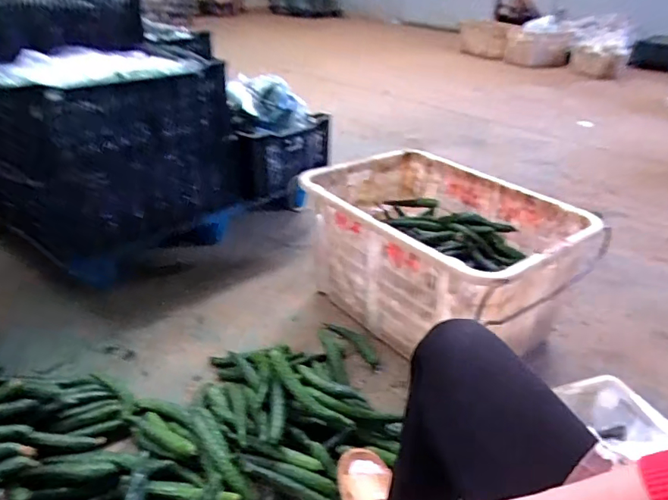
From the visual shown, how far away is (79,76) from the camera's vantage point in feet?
4.101

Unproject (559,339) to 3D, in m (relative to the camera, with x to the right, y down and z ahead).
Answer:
(0.602, 0.241, 1.282)

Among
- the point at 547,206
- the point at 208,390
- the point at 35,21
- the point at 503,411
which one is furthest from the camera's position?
the point at 35,21

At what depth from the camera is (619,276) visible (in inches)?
59.36

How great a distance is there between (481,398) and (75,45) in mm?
1373

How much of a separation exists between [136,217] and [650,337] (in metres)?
1.444

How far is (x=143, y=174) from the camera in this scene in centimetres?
136.8

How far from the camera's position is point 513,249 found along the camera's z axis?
127.3 centimetres

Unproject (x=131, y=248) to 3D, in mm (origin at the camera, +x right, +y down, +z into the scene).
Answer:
(-555, 0, 1405)

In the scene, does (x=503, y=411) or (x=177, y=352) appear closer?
(x=503, y=411)

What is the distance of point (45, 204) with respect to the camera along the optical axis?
4.022 ft

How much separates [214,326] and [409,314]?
523mm

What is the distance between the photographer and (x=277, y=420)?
949 mm

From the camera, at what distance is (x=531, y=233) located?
4.168 ft

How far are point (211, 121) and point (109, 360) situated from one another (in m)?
0.693

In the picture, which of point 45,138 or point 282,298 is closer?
point 45,138

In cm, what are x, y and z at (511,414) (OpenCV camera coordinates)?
(21.4, 19.9, 57.8)

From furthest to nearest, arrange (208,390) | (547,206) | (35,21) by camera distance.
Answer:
1. (35,21)
2. (547,206)
3. (208,390)

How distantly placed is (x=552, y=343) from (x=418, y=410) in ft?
2.588

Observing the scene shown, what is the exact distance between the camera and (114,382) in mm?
1142

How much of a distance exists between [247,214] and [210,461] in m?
0.935

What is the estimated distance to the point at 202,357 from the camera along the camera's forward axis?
3.969 feet

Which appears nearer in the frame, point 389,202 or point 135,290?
point 135,290
